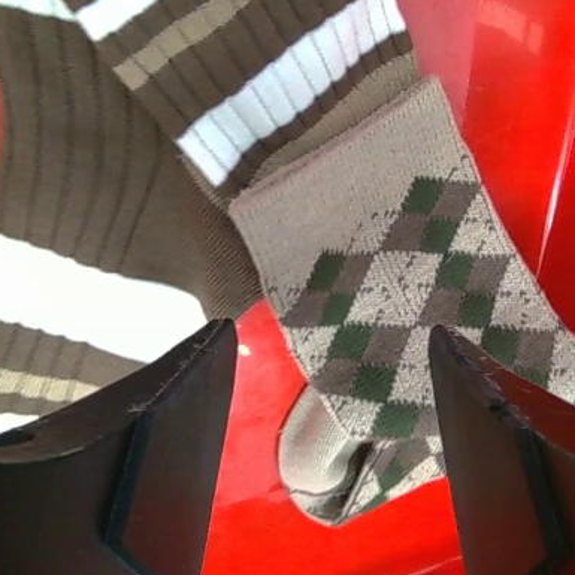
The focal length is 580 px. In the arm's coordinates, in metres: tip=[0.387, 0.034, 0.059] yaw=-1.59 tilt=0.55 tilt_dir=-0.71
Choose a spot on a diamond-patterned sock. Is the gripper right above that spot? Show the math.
Diamond-patterned sock: at (398, 278)
Spot straight below the gripper: (309, 308)
Gap right in the picture ≈ 0.029 m
Gap up in the picture ≈ 0.004 m
Picture right, in the arm's axes = (cos(yaw), sin(yaw)) = (cos(-1.59), sin(-1.59)) = (-0.019, -1.000)
Picture up, in the arm's axes = (-sin(yaw), cos(yaw)) = (1.000, -0.019)
Move = gap right × picture right + gap up × picture up = 0.029 × (-0.019, -1.000) + 0.004 × (1.000, -0.019) = (0.003, -0.029) m
Target = tip + move = (0.387, 0.034) + (0.003, -0.029) = (0.390, 0.005) m
Distance to move = √(0.003² + (-0.029)²) = 0.029 m
Lined up (within 0.02 m)? 0.029 ≥ 0.02, so no
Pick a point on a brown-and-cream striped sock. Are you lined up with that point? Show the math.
Brown-and-cream striped sock: at (115, 127)
Spot straight below the gripper: (309, 308)
Gap right in the picture ≈ -0.044 m
Gap up in the picture ≈ 0.050 m
Picture right, in the arm's axes = (cos(yaw), sin(yaw)) = (cos(-1.59), sin(-1.59)) = (-0.019, -1.000)
Picture up, in the arm's axes = (-sin(yaw), cos(yaw)) = (1.000, -0.019)
Move = gap right × picture right + gap up × picture up = -0.044 × (-0.019, -1.000) + 0.050 × (1.000, -0.019) = (0.051, 0.043) m
Target = tip + move = (0.387, 0.034) + (0.051, 0.043) = (0.438, 0.077) m
Distance to move = √(0.051² + 0.043²) = 0.067 m
Lined up (within 0.02 m)? 0.067 ≥ 0.02, so no
